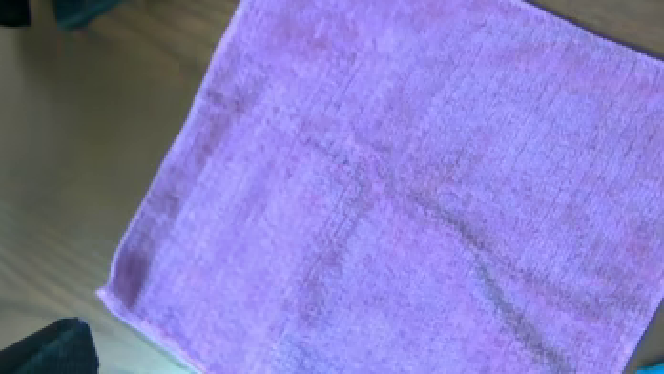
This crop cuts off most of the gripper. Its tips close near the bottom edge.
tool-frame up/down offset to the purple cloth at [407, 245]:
down: 0.136 m
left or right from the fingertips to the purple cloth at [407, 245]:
right
